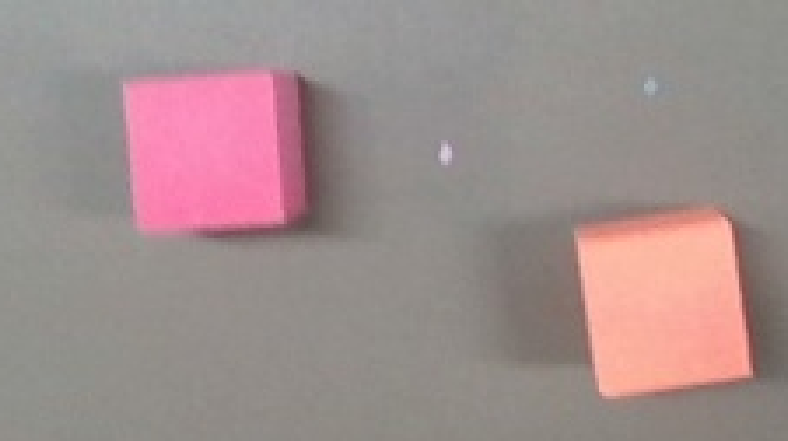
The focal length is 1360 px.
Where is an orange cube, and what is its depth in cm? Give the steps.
Pixel: (660, 274)
Edges: (652, 216), (676, 386)
Span in pixels = sqrt((676 - 652)^2 + (386 - 216)^2) = 172 px
Real span: about 6.7 cm
Depth = focal length * real span / span in pixels = 1360 * 6.7 / 172 = 53.0 cm
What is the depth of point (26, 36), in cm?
58.1
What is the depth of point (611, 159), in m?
0.58
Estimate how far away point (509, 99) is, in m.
0.58
